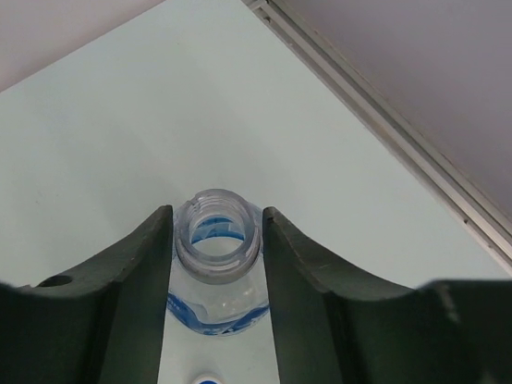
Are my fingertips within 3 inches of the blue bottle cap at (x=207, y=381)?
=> no
